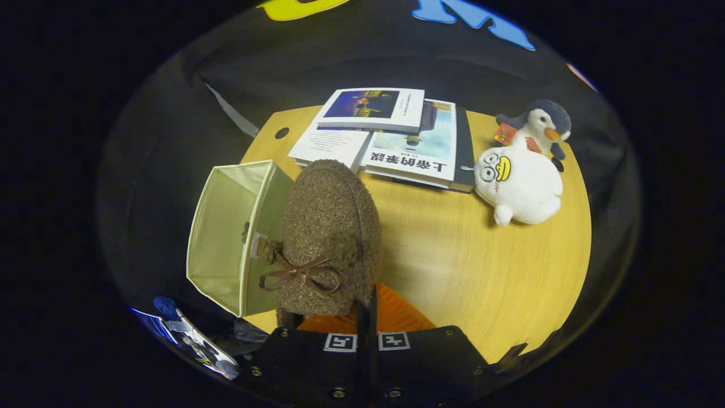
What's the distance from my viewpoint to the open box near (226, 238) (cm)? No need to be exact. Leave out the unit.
34
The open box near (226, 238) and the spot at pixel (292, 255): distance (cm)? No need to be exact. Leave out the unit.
37
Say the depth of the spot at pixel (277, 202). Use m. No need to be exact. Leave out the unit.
0.27
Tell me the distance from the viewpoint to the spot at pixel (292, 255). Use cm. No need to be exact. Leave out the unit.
11
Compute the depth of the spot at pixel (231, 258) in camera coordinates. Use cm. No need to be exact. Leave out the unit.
35
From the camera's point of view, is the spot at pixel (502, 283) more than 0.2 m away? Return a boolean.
true
